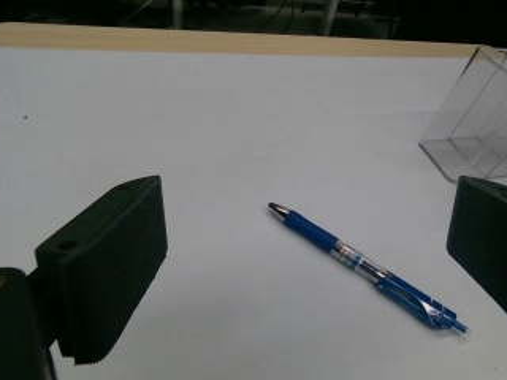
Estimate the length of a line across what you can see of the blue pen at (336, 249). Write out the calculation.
True span ≈ 15.3 cm
Opposite edges: (268, 204), (462, 333)
Span in the image = √((462 − 268)² + (333 − 204)²) = 233 px
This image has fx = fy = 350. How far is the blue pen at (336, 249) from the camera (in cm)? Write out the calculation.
Distance from the camera = focal length × true span / span in the image = 350 × 15.3 / 233 = 23.0 cm
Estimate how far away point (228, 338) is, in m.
0.19
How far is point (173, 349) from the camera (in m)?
0.18
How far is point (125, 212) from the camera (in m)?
0.08
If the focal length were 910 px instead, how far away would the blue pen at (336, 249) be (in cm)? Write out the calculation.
Distance from the camera = focal length × true span / span in the image = 910 × 15.3 / 233 = 59.8 cm
